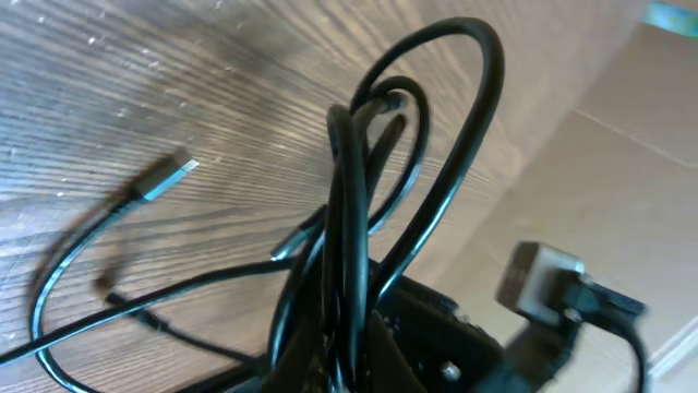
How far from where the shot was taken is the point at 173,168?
0.173 metres

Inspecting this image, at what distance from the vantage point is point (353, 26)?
198 millimetres

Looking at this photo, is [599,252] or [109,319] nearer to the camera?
[109,319]

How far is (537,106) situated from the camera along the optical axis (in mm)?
571

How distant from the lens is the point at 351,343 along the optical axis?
0.268 feet

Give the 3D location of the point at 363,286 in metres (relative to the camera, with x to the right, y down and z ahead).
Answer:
(0.003, 0.021, 0.083)

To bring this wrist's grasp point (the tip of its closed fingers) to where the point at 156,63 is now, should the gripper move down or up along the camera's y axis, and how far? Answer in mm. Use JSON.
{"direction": "up", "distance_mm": 86}

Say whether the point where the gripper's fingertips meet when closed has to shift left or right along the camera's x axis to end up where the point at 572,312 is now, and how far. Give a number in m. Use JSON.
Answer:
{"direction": "right", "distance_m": 0.113}

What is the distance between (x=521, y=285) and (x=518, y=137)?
480 mm

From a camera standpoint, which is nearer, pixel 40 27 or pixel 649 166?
pixel 40 27

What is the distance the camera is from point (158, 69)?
0.460 ft

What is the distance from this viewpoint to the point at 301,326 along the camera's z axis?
0.076 meters

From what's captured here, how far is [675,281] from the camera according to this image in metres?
0.683

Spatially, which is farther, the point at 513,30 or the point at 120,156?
the point at 513,30

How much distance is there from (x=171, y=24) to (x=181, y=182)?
0.078 m

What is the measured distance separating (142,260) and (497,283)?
32.42 inches

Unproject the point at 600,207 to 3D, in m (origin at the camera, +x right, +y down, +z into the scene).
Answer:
(0.537, 0.024, 0.754)

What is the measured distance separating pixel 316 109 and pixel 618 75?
2.711ft

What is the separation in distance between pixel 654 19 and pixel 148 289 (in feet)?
3.253

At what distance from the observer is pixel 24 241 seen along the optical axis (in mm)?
145

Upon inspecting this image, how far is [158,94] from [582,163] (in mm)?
866

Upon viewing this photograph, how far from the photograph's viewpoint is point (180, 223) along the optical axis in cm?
19.8

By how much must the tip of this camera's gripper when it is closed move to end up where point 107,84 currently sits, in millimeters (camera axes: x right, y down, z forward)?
(-90, -76, 36)

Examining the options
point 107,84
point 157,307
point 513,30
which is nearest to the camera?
point 107,84

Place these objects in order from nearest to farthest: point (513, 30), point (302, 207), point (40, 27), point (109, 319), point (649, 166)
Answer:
1. point (40, 27)
2. point (109, 319)
3. point (302, 207)
4. point (513, 30)
5. point (649, 166)

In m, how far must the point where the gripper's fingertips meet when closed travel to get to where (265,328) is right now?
0.296

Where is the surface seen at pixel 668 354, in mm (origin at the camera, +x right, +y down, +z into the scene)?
(617, 305, 682)
